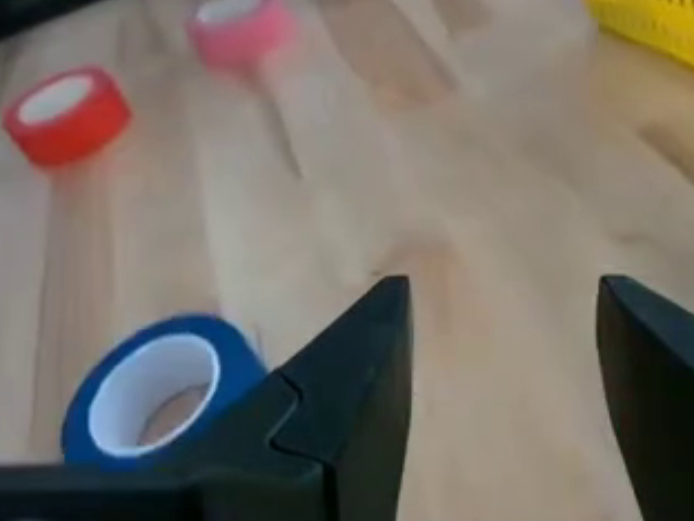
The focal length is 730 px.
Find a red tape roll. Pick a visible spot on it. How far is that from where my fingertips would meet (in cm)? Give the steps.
Where the fingertips would meet: at (523, 315), depth ≈ 10.9 cm
Red tape roll: at (67, 116), depth ≈ 38.2 cm
Ahead = object depth - fingertip depth = 38.2 - 10.9 = 27.3 cm
Right of the fingertips ≈ -21.4 cm
Down from the fingertips ≈ -5.8 cm
Distance = √(ahead² + right² + down²) = √(27.3² + (-21.4)² + (-5.8)²) = 35.2 cm
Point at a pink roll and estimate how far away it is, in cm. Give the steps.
Position in the image: (241, 25)
Edges: (196, 49), (282, 6)
Size in pixels = √((282 - 196)² + (49 - 6)²) = 96 px
Actual size ≈ 5.7 cm
Distance = focal length · actual size / size in pixels = 730 · 5.7 / 96 = 43.3 cm
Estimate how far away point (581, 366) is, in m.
0.219
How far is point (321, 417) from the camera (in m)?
0.066
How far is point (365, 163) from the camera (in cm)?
32.4
